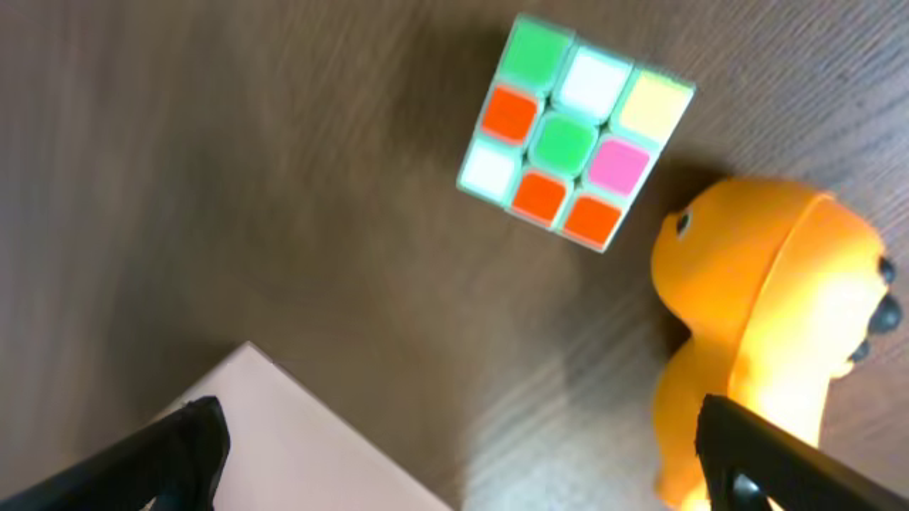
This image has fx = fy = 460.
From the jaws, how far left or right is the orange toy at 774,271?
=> 9.8 cm right
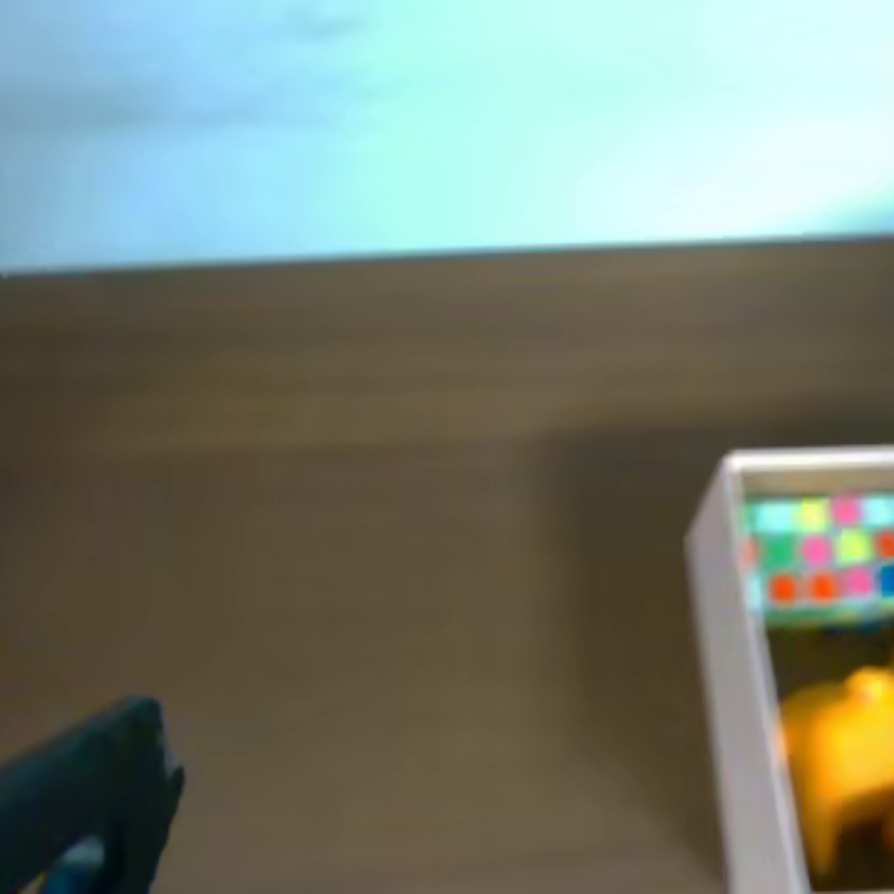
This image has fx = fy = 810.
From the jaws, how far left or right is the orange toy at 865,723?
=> 13.3 cm right
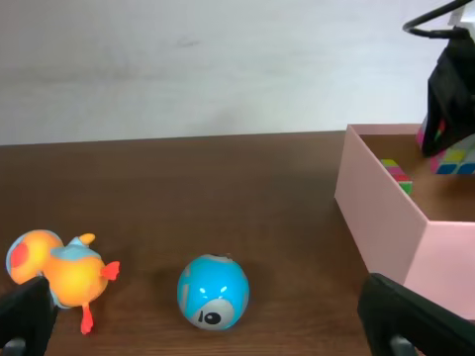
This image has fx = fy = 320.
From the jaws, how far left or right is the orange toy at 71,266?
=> 11.7 cm left
